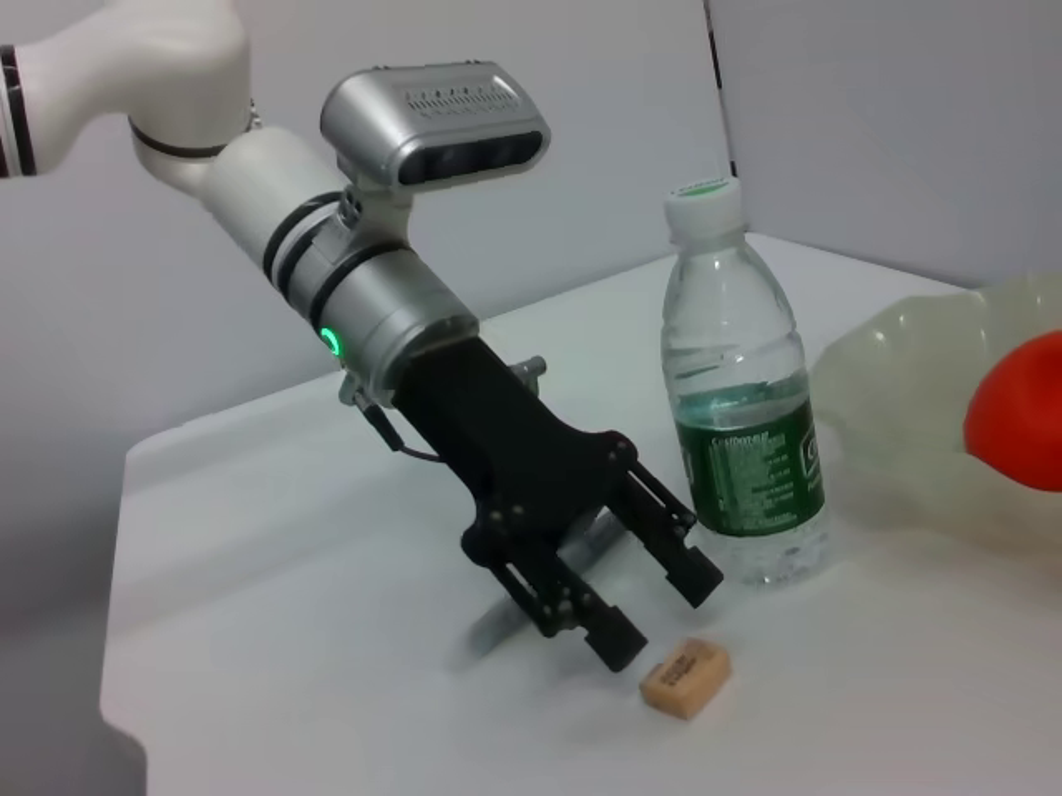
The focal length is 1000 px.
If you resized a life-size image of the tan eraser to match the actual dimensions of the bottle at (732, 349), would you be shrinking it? no
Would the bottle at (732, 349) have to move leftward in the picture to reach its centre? yes
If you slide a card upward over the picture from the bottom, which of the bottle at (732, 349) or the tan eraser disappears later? the bottle
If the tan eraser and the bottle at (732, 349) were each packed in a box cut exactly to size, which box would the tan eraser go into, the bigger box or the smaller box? the smaller box
